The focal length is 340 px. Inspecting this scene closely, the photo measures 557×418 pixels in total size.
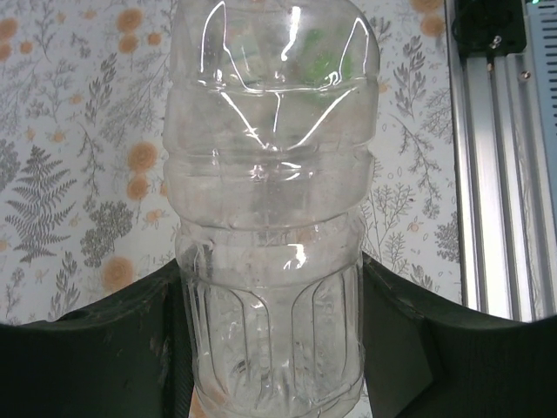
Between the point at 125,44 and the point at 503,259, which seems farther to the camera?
the point at 125,44

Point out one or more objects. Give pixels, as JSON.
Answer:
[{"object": "bottle", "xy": [271, 287]}]

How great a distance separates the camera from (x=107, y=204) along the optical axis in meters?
0.421

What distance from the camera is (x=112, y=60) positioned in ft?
1.549

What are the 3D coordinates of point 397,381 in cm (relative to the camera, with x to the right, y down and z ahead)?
(3.0, 4.3, 8.4)

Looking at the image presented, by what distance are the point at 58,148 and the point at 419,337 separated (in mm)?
508

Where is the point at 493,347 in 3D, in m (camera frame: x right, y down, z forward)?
(0.030, 0.019, 0.046)

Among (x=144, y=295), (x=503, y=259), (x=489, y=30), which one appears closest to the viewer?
(x=144, y=295)

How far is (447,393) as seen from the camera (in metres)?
0.063

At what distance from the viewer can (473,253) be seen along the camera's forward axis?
1.148 ft

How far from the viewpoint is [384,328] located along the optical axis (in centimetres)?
9.5

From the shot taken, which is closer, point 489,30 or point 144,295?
point 144,295

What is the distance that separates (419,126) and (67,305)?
46.0cm

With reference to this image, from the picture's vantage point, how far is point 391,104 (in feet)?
1.312

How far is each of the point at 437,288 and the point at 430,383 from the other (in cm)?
31.6

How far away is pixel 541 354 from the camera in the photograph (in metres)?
0.042

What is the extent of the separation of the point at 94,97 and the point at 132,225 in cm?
19.6

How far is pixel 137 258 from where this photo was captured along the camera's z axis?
0.400 metres
